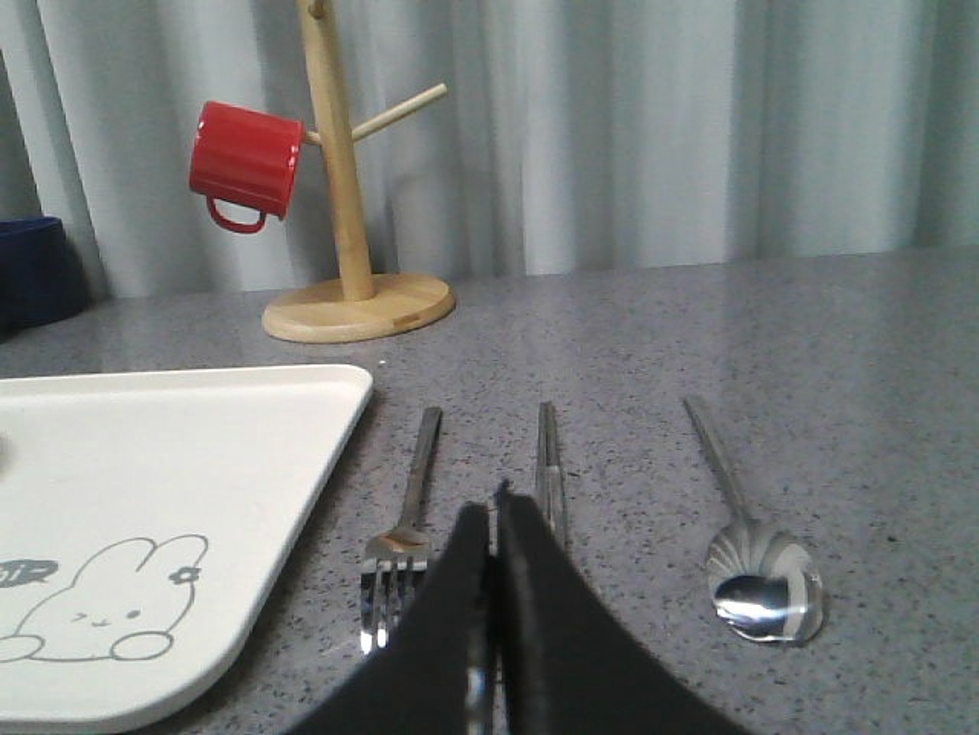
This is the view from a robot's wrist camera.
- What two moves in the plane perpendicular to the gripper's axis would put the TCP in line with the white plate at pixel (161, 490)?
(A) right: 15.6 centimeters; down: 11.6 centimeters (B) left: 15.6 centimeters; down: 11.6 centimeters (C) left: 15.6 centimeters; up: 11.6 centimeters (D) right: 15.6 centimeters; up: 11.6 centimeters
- (B)
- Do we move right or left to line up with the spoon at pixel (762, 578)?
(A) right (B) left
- (A)
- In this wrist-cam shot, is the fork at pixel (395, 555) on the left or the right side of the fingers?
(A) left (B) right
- (A)
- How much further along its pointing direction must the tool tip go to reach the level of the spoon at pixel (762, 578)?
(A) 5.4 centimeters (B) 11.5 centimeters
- (B)
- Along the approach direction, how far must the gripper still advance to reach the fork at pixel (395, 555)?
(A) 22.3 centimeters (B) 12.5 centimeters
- (B)
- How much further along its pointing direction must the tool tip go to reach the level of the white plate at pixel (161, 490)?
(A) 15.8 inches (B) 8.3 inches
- (B)
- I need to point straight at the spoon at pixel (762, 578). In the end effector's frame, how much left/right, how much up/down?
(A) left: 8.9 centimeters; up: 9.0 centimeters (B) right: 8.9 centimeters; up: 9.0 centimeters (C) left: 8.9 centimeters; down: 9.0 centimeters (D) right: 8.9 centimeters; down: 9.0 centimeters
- (D)
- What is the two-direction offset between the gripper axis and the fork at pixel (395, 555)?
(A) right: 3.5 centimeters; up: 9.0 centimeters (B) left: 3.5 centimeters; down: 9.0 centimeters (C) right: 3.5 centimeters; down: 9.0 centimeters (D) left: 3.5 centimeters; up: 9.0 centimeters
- (B)
